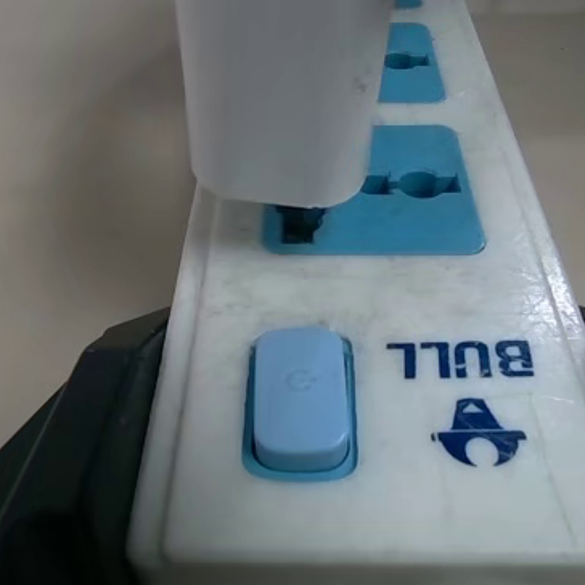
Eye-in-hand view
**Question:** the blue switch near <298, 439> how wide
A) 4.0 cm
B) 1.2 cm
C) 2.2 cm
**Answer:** B

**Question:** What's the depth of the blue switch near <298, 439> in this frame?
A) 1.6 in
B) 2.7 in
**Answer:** B

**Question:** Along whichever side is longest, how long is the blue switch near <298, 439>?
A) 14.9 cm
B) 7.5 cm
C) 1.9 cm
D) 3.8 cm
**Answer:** C

